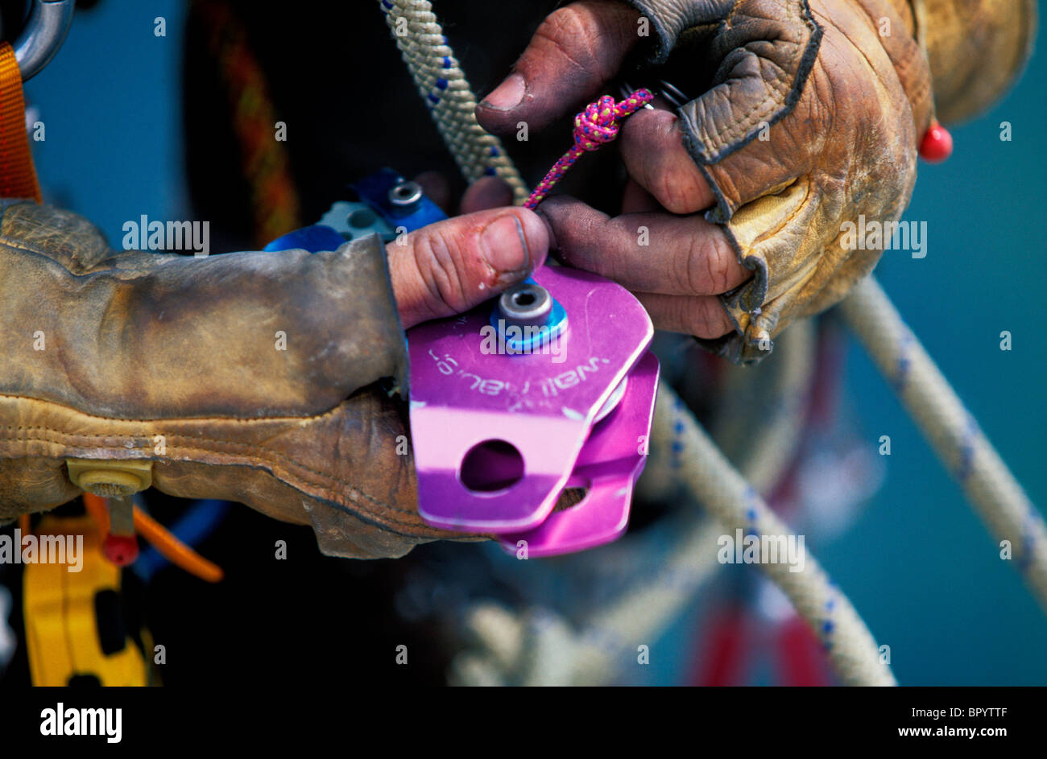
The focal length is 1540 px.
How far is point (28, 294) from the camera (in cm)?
42.4
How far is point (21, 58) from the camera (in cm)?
45.7
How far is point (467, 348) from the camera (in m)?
0.428
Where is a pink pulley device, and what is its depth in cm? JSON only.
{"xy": [535, 411], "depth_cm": 41.0}
